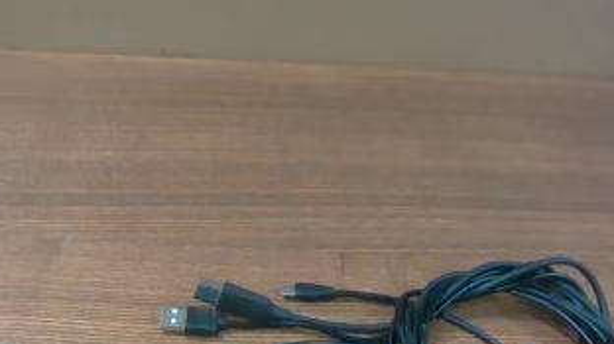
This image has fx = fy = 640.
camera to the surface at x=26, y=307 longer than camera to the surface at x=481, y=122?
No.

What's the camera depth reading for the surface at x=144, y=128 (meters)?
0.47 meters.

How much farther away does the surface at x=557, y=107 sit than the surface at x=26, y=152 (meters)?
0.16 meters.

